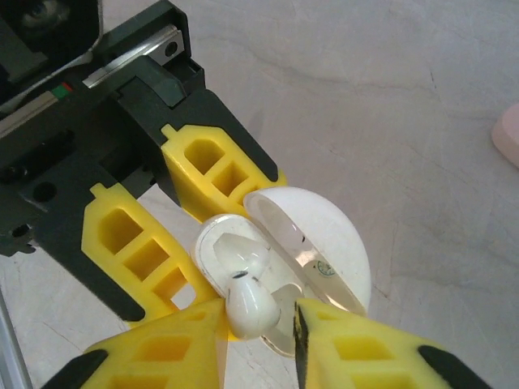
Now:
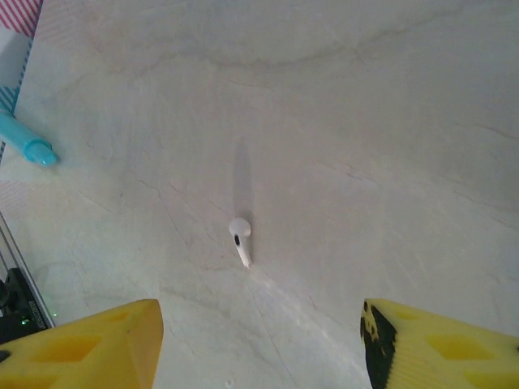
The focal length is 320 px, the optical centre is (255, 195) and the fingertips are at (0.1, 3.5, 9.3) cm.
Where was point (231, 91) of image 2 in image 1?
[263, 78]
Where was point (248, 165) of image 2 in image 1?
[261, 127]
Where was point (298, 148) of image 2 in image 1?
[302, 127]
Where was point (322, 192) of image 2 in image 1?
[310, 156]
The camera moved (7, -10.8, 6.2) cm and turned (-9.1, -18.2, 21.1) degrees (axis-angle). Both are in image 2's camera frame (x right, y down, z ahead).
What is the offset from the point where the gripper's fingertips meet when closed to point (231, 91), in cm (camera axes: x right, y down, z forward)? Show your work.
Same point in image 1: (263, 78)
Lens distortion: small
Corrected for the turn = (263, 78) rotated by (9.1, 18.2, -21.1) degrees = (312, -3)
Parallax in y = -3 - 91 = -94 px
Pixels from centre = -3 - 195 = -198 px
Depth = (focal length * move down - pixels from centre * move ahead) / parallax = (320 * (-10.8) - (-198) * 6.2) / (-94) = (-3456 - (-1227.6)) / (-94) = -2228.4 / (-94) = 23.7 cm
Right of the camera = (x - centre x) * depth / focal length = (231 - 255) * 23.7 / 320 = -1.8 cm
Down from the camera = (y - centre y) * depth / focal length = (91 - 195) * 23.7 / 320 = -7.7 cm
From the fingertips = (right, down, depth) - fingertips = (-1.8, -7.7, 23.7) - (0.1, 3.5, 9.3) = (-1.9, -11.2, 14.4) cm
Would closing now pinch that exact spot? no
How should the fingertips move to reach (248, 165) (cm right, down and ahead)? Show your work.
Same point in image 1: (261, 127)
Lens distortion: small
Corrected for the turn = (261, 127) rotated by (9.1, 18.2, -21.1) degrees = (329, 51)
Parallax in y = 51 - 165 = -114 px
Pixels from centre = 51 - 195 = -144 px
Depth = (focal length * move down - pixels from centre * move ahead) / parallax = (320 * (-10.8) - (-144) * 6.2) / (-114) = (-3456 - (-892.8)) / (-114) = -2563.2 / (-114) = 22.5 cm
Right of the camera = (x - centre x) * depth / focal length = (248 - 255) * 22.5 / 320 = -0.5 cm
Down from the camera = (y - centre y) * depth / focal length = (165 - 195) * 22.5 / 320 = -2.1 cm
From the fingertips = (right, down, depth) - fingertips = (-0.5, -2.1, 22.5) - (0.1, 3.5, 9.3) = (-0.6, -5.6, 13.2) cm
Would closing now pinch that exact spot? no
